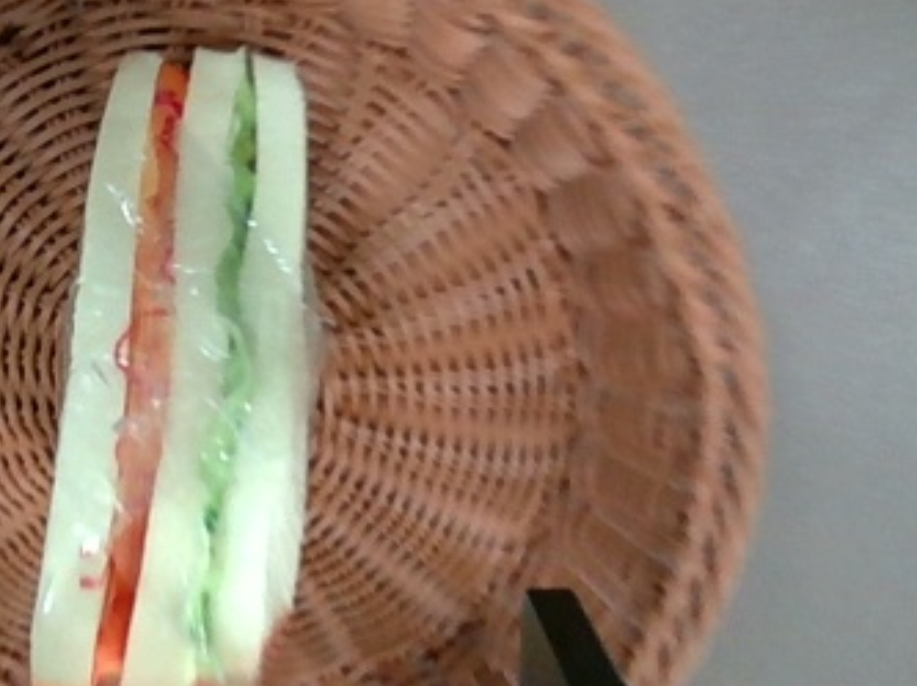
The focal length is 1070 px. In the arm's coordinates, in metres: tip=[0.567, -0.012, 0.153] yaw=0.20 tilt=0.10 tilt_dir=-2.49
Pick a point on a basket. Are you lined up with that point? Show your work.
Basket: at (541, 296)
Spot straight below the gripper: (352, 338)
Error right in the image: about 0.052 m
Error up in the image: about 0.011 m
Image right, in the arm's axes = (cos(yaw), sin(yaw)) = (cos(0.20), sin(0.20)) = (0.980, 0.199)
Image up, in the arm's axes = (-sin(yaw), cos(yaw)) = (-0.199, 0.980)
Move = error right * image right + error up * image up = 0.052 * (0.980, 0.199) + 0.011 * (-0.199, 0.980) = (0.049, 0.021) m
New position = tip + move = (0.567, -0.012) + (0.049, 0.021) = (0.616, 0.009) m
Distance to move = sqrt(0.049^2 + 0.021^2) = 0.053 m
Lined up (within 0.02 m)? 0.053 >= 0.02, so no
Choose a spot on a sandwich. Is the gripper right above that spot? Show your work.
Sandwich: at (183, 406)
Spot straight below the gripper: (352, 338)
Error right in the image: about -0.028 m
Error up in the image: about 0.010 m, ignoring height (the point only appears below the landing spot because of the viewpoint)
Image right, in the arm's axes = (cos(yaw), sin(yaw)) = (cos(0.20), sin(0.20)) = (0.980, 0.199)
Image up, in the arm's axes = (-sin(yaw), cos(yaw)) = (-0.199, 0.980)
Move = error right * image right + error up * image up = -0.028 * (0.980, 0.199) + 0.010 * (-0.199, 0.980) = (-0.029, 0.004) m
New position = tip + move = (0.567, -0.012) + (-0.029, 0.004) = (0.538, -0.008) m
Distance to move = sqrt((-0.029)^2 + 0.004^2) = 0.029 m
Lined up (within 0.02 m)? 0.029 >= 0.02, so no
